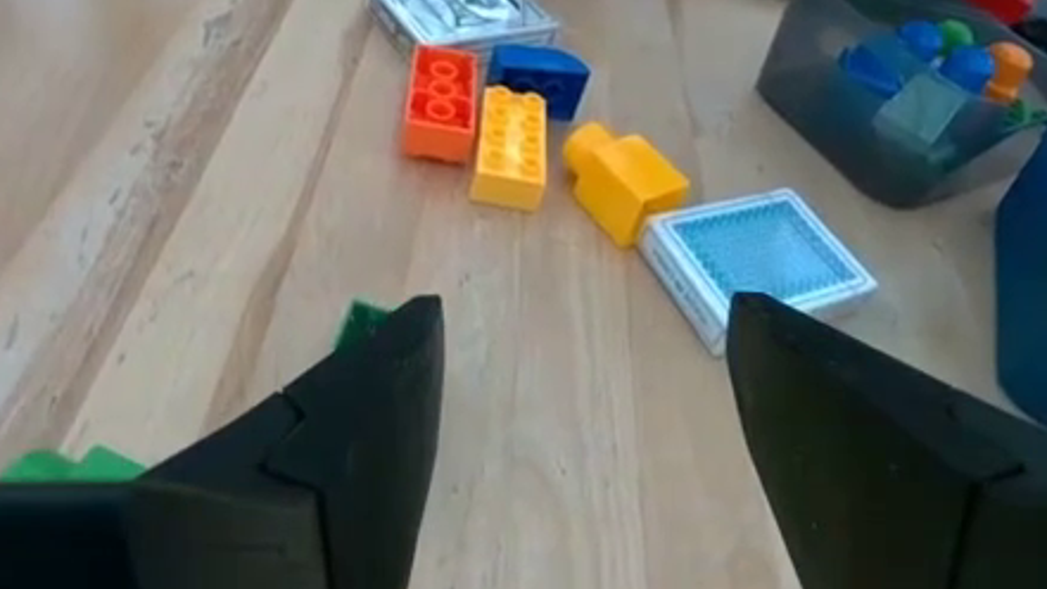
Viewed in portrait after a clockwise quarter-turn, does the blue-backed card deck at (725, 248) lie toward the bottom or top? bottom
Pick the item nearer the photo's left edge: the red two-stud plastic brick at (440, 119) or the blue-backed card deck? the red two-stud plastic brick
